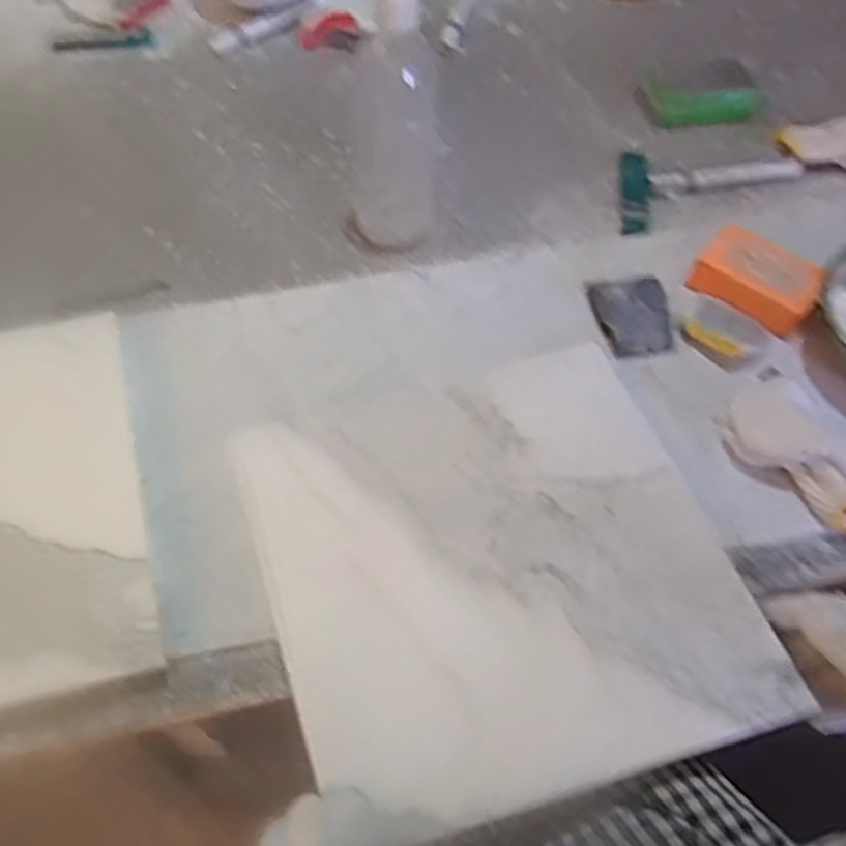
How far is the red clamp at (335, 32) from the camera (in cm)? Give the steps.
Endpoints: (298, 33), (364, 33)
Actual size: about 7.2 cm
Apparent size = 364 - 298 = 66 px
Focal length: about 770 px
Distance = focal length * actual size / apparent size = 770 * 7.2 / 66 = 84.0 cm
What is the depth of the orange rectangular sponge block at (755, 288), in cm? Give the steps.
Endpoints: (701, 250), (813, 310)
Actual size: about 10.5 cm
Apparent size = sqrt((813 - 701)^2 + (310 - 250)^2) = 127 px
Distance = focal length * actual size / apparent size = 770 * 10.5 / 127 = 63.7 cm
